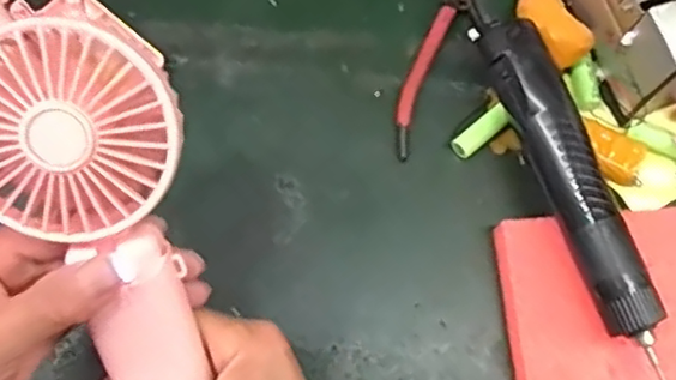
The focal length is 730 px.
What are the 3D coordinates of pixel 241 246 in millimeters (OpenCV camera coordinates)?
(-58, 34, 441)

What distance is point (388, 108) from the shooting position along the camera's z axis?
0.468 metres

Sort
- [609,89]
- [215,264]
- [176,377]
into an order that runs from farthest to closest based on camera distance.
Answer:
[609,89] > [215,264] > [176,377]

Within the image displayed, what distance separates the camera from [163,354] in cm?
33.7

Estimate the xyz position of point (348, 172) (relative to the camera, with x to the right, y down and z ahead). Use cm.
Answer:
(0.6, -1.1, 45.5)

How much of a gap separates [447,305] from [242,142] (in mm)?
161

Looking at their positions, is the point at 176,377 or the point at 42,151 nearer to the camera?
the point at 42,151

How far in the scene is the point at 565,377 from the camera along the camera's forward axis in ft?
1.364

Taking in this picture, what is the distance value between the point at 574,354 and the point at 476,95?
175 millimetres

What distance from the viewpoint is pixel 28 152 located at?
0.284 metres

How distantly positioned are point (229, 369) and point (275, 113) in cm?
18.5

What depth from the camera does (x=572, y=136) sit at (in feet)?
1.398

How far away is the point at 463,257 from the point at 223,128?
0.553 feet

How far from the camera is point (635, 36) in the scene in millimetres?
435

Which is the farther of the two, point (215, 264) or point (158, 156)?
point (215, 264)

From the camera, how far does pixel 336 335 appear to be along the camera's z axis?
43.5 centimetres

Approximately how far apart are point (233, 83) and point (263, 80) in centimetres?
1.9

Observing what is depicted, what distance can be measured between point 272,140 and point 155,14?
4.60 inches

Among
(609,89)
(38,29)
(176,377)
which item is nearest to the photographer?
(38,29)

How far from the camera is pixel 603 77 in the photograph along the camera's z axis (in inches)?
18.84

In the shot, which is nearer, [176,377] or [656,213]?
[176,377]

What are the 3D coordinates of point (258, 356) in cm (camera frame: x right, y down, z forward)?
(-3.7, 7.7, 33.8)

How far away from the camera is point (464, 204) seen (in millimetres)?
457
